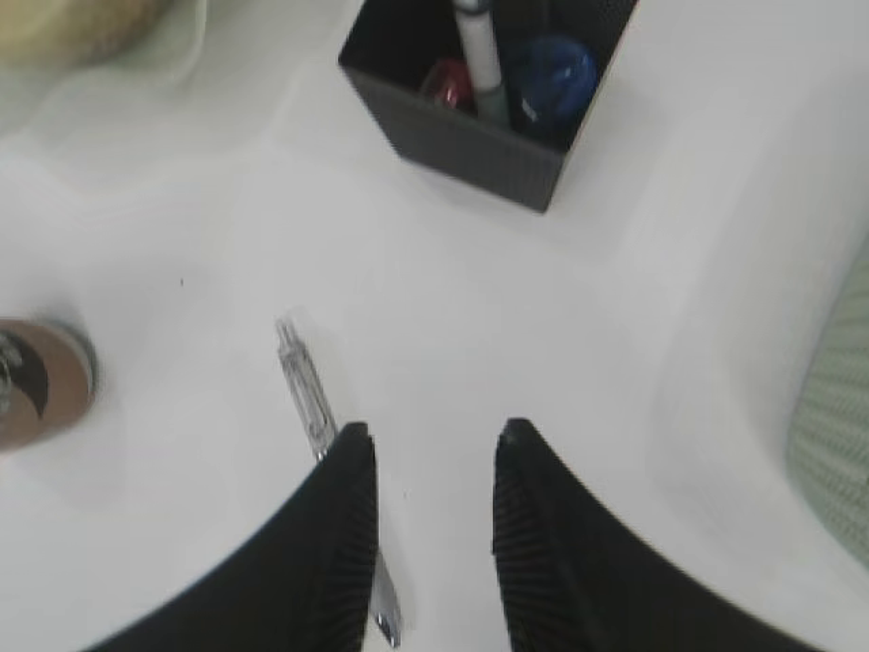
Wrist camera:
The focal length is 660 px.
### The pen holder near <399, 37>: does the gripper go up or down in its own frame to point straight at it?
up

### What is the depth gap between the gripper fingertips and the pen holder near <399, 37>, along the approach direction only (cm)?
14.4

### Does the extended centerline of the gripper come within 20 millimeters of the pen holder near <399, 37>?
no

